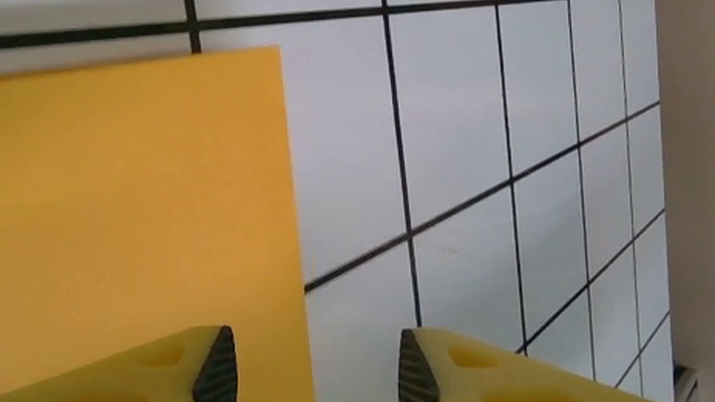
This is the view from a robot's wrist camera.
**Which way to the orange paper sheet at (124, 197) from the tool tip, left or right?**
Left

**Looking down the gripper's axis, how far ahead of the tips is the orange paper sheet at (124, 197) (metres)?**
0.067 metres

